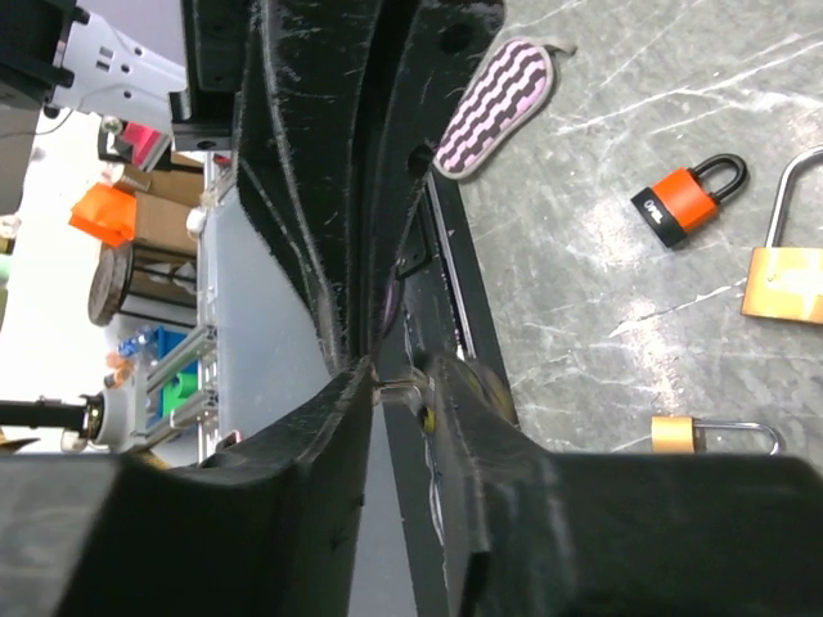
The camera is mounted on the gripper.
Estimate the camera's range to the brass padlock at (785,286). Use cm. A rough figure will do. 31
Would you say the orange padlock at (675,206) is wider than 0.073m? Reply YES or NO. NO
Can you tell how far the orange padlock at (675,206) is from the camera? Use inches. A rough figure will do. 14
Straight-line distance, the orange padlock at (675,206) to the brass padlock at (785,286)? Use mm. 88
